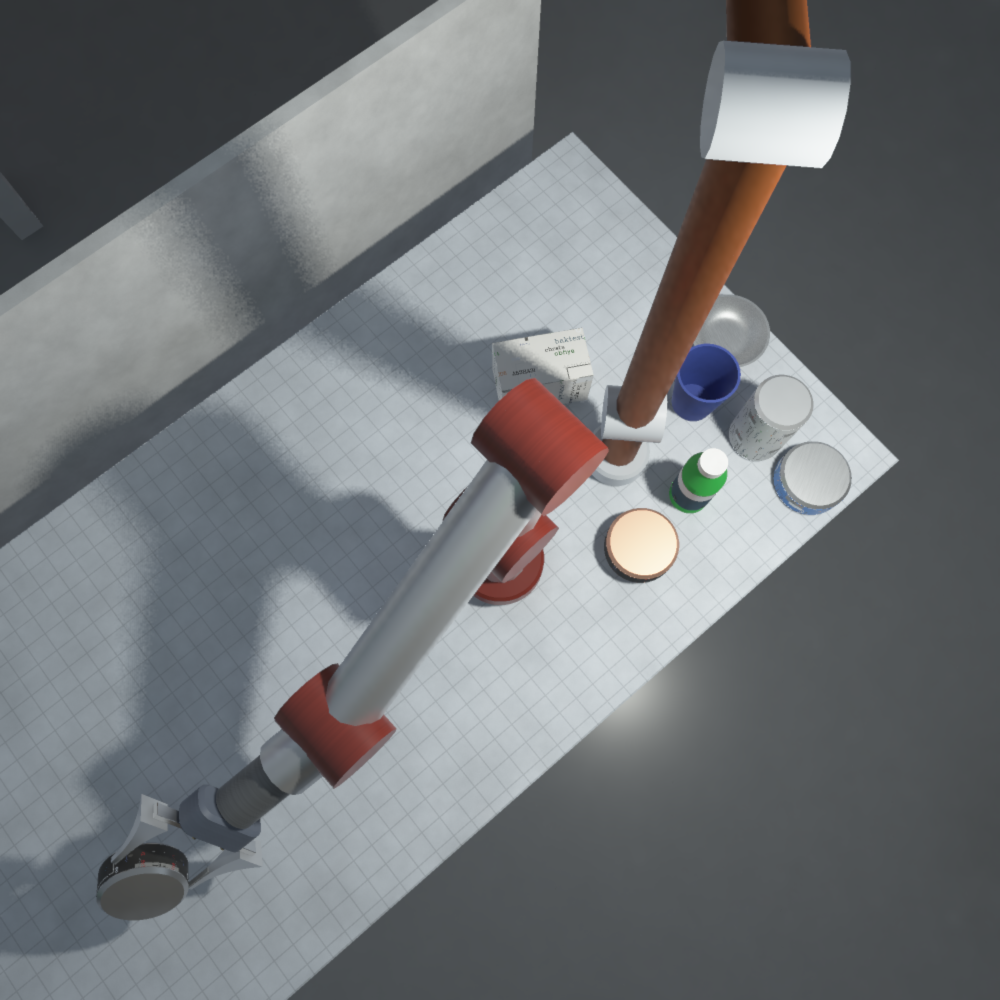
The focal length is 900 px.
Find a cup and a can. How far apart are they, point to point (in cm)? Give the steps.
Cup: pixel (704, 381), depth ~ 111.4 cm
Can: pixel (641, 545), depth ~ 104.2 cm
Gap in the image plane ~ 21.9 cm
Depth gap = 111.4 - 104.2 = 7.2 cm
Total distance = sqrt(gap in the image plane**2 + depth gap**2) = sqrt(21.9**2 + 7.2**2) = 23.1 cm
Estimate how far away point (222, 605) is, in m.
1.058
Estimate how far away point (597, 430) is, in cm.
107.9
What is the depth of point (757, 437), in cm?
103.4
